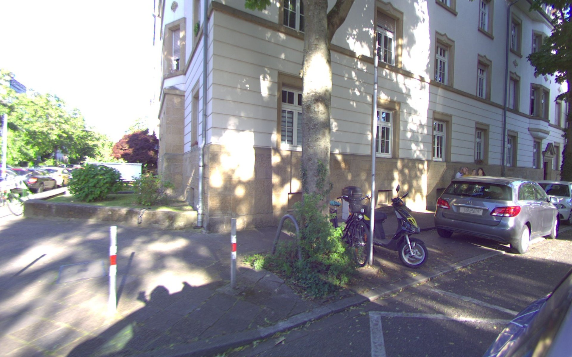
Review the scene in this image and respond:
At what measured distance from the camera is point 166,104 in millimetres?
11158

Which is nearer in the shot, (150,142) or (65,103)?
(150,142)

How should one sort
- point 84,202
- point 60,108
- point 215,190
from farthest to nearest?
point 60,108
point 84,202
point 215,190

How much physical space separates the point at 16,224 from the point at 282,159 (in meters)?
6.69

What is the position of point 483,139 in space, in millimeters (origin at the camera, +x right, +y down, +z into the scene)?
(10219, -1736, 15037)

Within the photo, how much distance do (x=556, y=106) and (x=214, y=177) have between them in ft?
83.2

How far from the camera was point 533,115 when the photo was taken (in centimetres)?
1820

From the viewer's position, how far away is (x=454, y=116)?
1290 cm

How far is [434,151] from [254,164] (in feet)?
27.6

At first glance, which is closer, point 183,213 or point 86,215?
point 183,213

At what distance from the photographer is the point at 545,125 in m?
18.7

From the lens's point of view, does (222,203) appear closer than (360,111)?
Yes

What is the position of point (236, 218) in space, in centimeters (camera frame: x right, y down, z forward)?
(-111, 100, 712)

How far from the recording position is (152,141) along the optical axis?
65.3 feet

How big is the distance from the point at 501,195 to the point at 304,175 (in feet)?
14.4

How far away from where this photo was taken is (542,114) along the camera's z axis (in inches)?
722

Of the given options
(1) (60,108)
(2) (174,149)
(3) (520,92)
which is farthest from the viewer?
(1) (60,108)

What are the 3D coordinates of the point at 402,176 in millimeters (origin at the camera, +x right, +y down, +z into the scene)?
(4387, 47, 10810)

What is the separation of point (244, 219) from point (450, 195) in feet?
16.3

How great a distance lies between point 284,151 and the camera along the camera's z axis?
7846mm

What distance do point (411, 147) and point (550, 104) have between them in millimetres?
15397

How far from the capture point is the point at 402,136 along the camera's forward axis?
10.9 m

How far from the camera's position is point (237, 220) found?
281 inches
